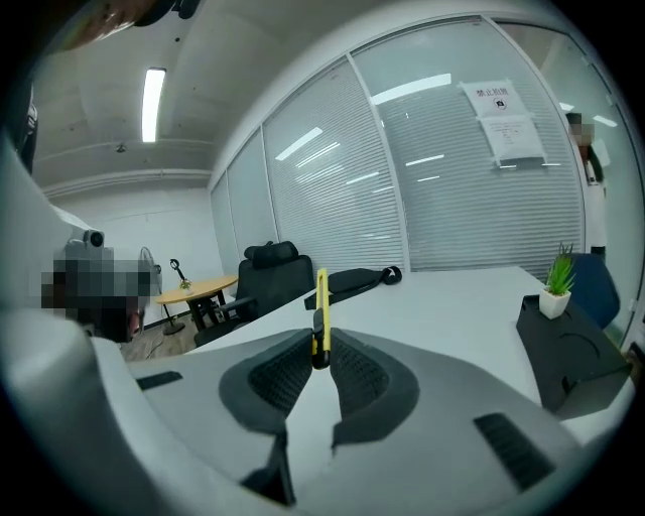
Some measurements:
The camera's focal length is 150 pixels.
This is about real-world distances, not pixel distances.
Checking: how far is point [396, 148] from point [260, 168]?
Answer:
128.9 centimeters
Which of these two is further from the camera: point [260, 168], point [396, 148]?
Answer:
point [260, 168]
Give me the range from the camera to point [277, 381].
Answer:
6.6 centimeters
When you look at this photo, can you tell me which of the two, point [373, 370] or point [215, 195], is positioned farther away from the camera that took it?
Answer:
point [215, 195]
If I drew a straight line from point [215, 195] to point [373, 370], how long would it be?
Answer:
330.3 centimeters
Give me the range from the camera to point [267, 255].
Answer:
109.8 centimeters
